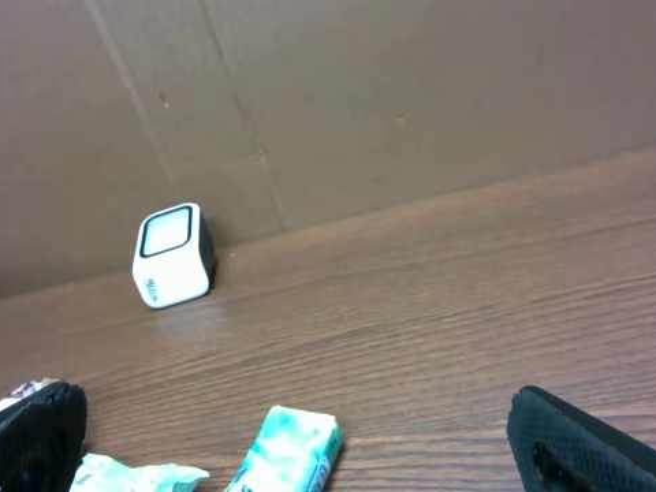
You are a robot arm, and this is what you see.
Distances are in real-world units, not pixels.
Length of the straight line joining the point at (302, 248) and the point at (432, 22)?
roughly 308 millimetres
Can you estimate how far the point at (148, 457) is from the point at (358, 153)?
roughly 419 millimetres
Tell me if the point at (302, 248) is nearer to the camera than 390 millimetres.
no
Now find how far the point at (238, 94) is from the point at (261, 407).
roughly 390 millimetres
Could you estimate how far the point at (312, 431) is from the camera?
roughly 286 millimetres
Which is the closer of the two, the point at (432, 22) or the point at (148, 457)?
the point at (148, 457)
